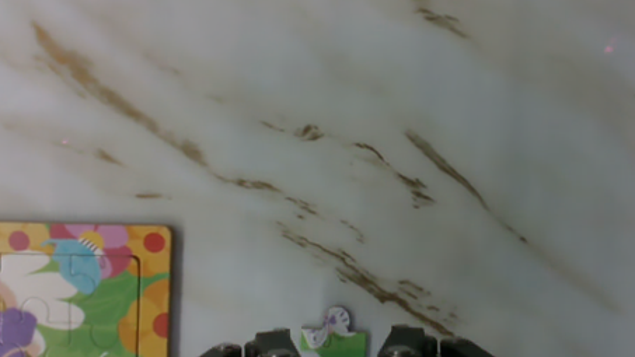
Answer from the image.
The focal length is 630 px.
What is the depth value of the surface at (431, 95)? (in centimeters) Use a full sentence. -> The range from the camera to the surface at (431, 95) is 27.7 cm.
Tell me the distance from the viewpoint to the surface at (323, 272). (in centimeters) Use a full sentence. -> Along the camera's viewing axis, the surface at (323, 272) is 28.2 cm out.
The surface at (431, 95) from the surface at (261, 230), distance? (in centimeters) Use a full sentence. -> Taking depth into account, the surface at (431, 95) and the surface at (261, 230) are 9.6 cm apart.
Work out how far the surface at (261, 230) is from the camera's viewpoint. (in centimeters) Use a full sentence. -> The estimated depth of the surface at (261, 230) from the camera is 28.3 cm.
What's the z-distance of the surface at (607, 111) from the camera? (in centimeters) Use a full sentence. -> In camera coordinates, the surface at (607, 111) has a depth of 27.3 cm.
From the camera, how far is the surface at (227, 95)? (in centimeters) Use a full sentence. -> The surface at (227, 95) appears at a camera distance of 28.2 cm.
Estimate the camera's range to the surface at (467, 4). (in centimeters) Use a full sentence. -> The surface at (467, 4) has a depth from the camera of 27.5 cm.
